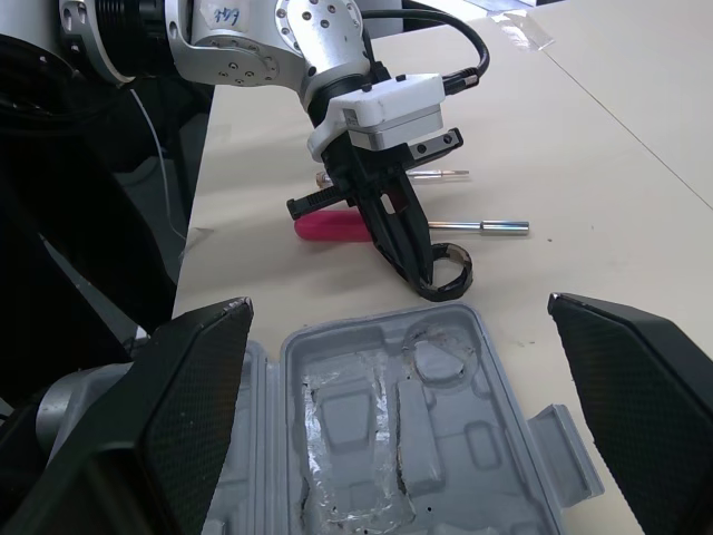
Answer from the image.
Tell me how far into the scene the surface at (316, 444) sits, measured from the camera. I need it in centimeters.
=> 23.1 cm.
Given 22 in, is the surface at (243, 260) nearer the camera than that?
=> yes
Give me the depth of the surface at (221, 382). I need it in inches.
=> Estimated at 3.2 in.
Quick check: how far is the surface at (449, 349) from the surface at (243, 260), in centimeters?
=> Somewhere around 17.6 cm.
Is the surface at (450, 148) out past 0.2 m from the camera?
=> yes
